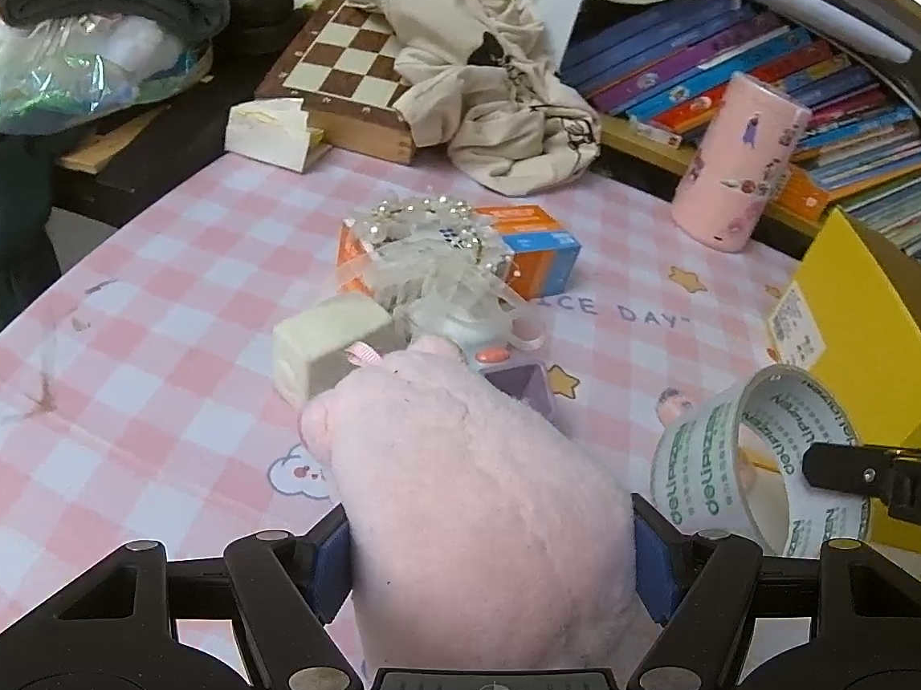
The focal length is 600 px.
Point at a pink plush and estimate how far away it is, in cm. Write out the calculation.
Position in the image: (472, 491)
Endpoints: (353, 546), (608, 474)
Size in the image = √((608 - 353)² + (546 - 474)²) = 265 px
Actual size ≈ 5.9 cm
Depth = focal length × actual size / size in the image = 600 × 5.9 / 265 = 13.4 cm
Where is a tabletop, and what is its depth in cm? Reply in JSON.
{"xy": [135, 387], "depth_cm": 25.9}
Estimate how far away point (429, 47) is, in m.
0.462
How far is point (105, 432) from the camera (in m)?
0.235
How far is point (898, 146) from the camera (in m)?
0.588
